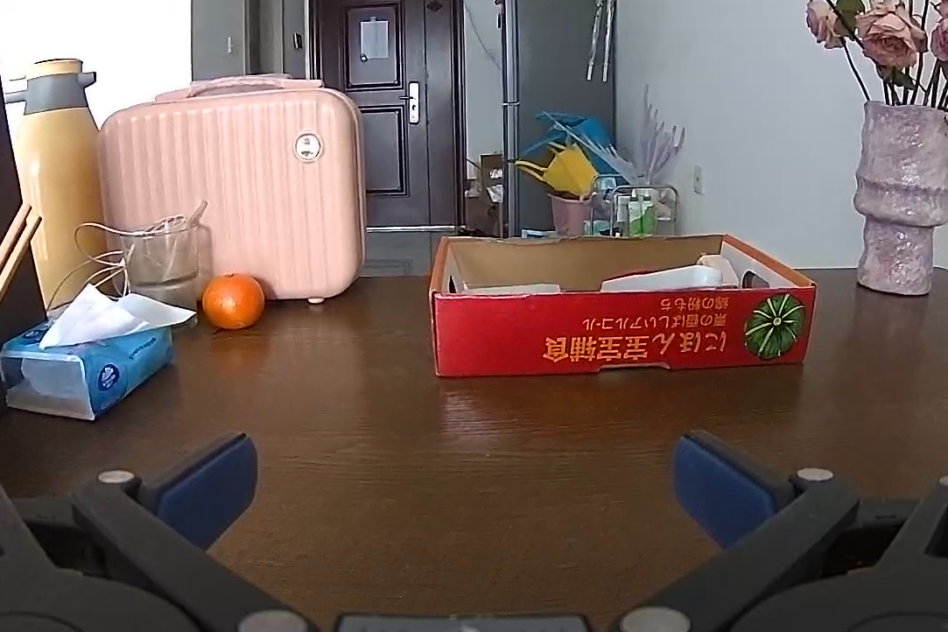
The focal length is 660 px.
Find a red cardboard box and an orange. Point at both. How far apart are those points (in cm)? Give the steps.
Red cardboard box: pixel (574, 330), depth ≈ 51.1 cm
Orange: pixel (234, 303), depth ≈ 62.7 cm
Difference across the image ≈ 31.8 cm
Depth difference = 62.7 − 51.1 = 11.6 cm
Straight-line distance = √(difference across the image² + depth difference²) = √(31.8² + 11.6²) = 33.8 cm
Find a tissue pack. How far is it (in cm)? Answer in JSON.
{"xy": [78, 382], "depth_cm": 42.5}
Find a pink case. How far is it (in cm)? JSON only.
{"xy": [263, 149], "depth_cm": 66.4}
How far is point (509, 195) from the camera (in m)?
3.357
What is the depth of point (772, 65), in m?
1.466
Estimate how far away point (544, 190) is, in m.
3.220
